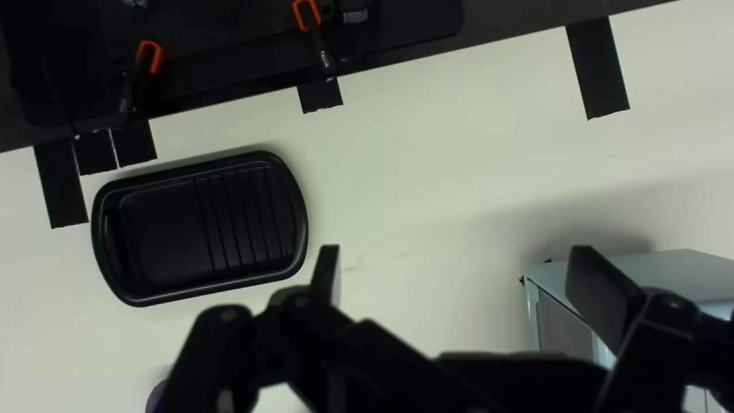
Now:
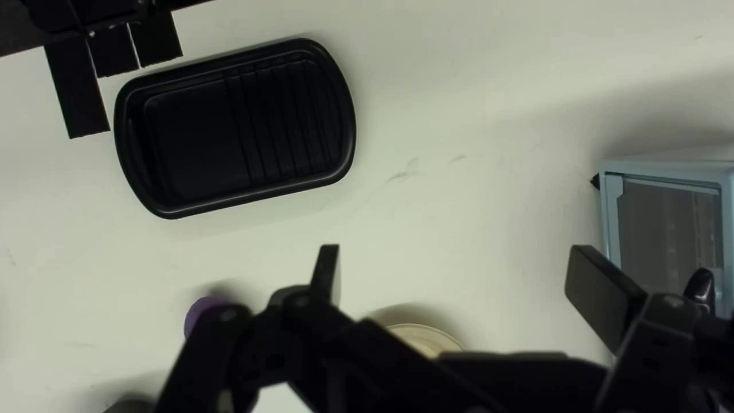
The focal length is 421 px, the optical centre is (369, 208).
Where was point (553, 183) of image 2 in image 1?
[486, 281]
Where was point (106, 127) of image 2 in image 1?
[85, 219]
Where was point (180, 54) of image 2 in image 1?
[155, 156]
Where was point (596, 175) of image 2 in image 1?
[522, 278]
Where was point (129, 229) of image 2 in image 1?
[101, 311]
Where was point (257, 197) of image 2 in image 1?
[217, 288]
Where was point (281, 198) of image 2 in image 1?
[240, 288]
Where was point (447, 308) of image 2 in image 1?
hidden
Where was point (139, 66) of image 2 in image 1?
[117, 167]
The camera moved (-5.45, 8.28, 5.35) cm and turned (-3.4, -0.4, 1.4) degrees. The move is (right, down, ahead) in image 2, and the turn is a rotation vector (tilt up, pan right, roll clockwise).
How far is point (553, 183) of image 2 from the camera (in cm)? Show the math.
In image 1: (486, 281)
Lens distortion: small
Corrected for the turn = (486, 281) rotated by (3.4, 0.4, -1.4) degrees = (490, 253)
Shift in y = 253 − 183 = 70 px
Pixels from centre = 253 − 208 = 45 px
Depth = (focal length × move down − pixels from centre × move ahead) / shift = (421 × 8.28 − 45 × 5.35) / 70 = (3485.88 − 240.75) / 70 = 3245.13 / 70 = 46.4 cm
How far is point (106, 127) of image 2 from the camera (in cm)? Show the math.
In image 1: (85, 219)
Lens distortion: small
Corrected for the turn = (85, 219) rotated by (3.4, 0.4, -1.4) degrees = (89, 201)
Shift in y = 201 − 127 = 74 px
Pixels from centre = 201 − 208 = -7 px
Depth = (focal length × move down − pixels from centre × move ahead) / shift = (421 × 8.28 − (-7) × 5.35) / 74 = (3485.88 − (-37.45)) / 74 = 3523.33 / 74 = 47.6 cm
